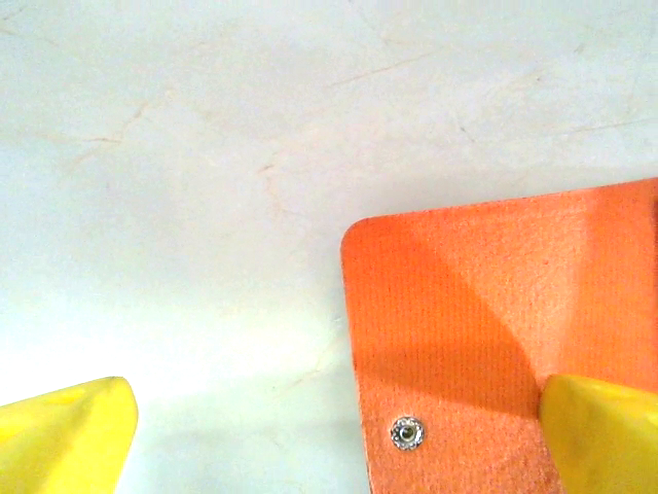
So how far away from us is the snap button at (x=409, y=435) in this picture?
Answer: I'd estimate 9.5 centimetres.
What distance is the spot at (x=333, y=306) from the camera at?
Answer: Estimated at 11.0 centimetres.
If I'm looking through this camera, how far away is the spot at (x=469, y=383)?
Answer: It's about 9.3 centimetres away.
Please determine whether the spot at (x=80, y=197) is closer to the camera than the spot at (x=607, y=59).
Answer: no
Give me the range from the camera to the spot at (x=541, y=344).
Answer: The depth is 9.1 centimetres.
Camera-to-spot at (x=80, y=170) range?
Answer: Estimated at 12.2 centimetres.
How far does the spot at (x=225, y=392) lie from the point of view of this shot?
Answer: 11.9 centimetres or so.
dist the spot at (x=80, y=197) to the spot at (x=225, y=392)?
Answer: I'd say 7.4 centimetres.
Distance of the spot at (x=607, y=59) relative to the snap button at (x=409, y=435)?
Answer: roughly 9.9 centimetres
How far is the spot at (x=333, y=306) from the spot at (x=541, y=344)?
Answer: I'd say 5.1 centimetres.
